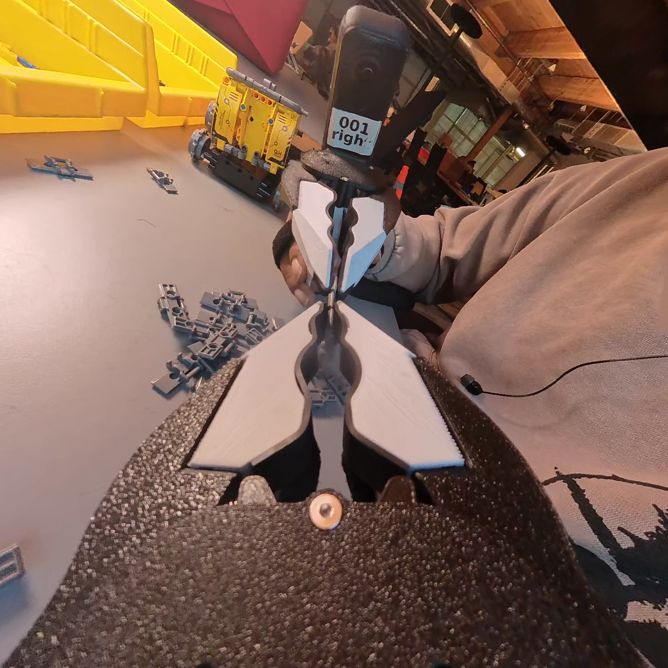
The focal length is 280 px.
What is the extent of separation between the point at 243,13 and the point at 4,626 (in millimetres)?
1081

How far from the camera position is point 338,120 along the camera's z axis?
21.6 centimetres

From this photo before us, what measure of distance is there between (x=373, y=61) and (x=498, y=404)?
0.896 feet

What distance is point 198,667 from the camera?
0.120 feet

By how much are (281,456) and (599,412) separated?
9.25 inches

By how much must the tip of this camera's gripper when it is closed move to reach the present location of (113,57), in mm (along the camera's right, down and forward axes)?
(-224, -265, 131)

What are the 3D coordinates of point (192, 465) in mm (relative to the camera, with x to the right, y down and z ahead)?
(-32, 30, 64)

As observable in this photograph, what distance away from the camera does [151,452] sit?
0.066 metres

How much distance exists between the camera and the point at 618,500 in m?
0.164

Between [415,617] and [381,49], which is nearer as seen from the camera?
[415,617]

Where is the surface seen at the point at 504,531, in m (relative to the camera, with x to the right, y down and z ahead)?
(0.032, 0.037, 0.053)

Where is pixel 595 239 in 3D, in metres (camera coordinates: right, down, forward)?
(0.232, -0.084, 0.249)

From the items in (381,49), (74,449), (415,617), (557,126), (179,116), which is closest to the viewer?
(415,617)

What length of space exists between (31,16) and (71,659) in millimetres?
494

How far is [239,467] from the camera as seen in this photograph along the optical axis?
63mm

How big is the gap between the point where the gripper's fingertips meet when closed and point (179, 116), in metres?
0.401

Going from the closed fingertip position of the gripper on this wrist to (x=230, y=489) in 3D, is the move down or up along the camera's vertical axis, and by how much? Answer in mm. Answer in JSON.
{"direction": "down", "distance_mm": 47}

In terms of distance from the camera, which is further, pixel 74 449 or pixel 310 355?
pixel 74 449

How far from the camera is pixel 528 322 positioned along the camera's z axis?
257 mm

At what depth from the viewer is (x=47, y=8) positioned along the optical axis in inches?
10.56

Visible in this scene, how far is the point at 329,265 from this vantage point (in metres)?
0.155

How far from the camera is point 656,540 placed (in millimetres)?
149

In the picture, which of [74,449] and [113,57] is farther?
[113,57]

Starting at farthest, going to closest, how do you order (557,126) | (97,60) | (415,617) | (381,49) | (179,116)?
(557,126) → (179,116) → (97,60) → (381,49) → (415,617)

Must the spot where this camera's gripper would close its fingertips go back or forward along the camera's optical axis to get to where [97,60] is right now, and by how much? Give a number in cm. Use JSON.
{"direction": "forward", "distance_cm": 13.1}

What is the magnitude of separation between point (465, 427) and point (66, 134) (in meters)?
0.403

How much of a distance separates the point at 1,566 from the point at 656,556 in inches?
11.49
